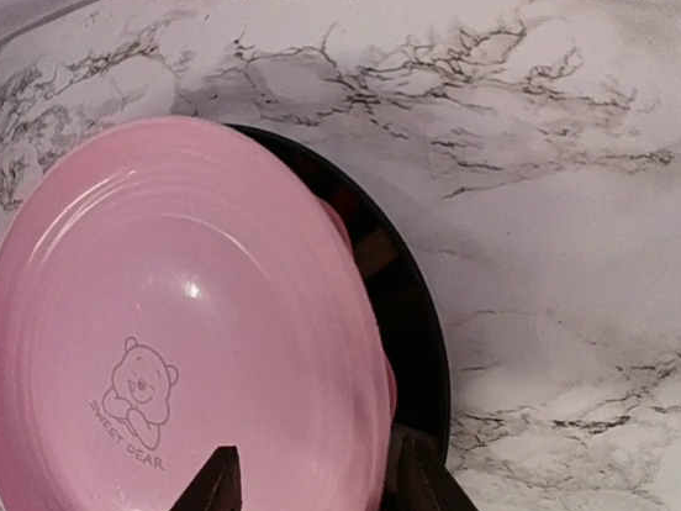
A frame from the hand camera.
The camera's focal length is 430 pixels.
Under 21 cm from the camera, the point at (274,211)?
yes
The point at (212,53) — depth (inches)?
8.2 in
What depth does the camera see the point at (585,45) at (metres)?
0.151 m
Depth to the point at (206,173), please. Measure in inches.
5.2 in
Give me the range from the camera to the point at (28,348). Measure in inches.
6.4 in
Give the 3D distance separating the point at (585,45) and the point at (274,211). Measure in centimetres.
15.4 cm
